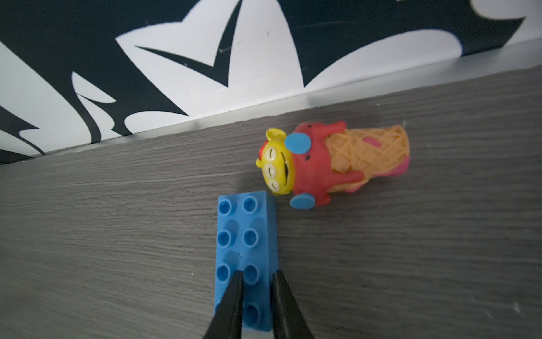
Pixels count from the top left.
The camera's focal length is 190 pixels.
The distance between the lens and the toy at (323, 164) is 87mm.
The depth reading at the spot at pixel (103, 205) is 209mm.
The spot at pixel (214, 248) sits 136mm from the camera.
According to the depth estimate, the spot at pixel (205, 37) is 140mm from the camera.
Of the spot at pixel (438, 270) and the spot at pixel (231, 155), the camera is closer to the spot at pixel (438, 270).
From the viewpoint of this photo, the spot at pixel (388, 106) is 124mm away.
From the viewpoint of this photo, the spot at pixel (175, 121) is 210mm away.
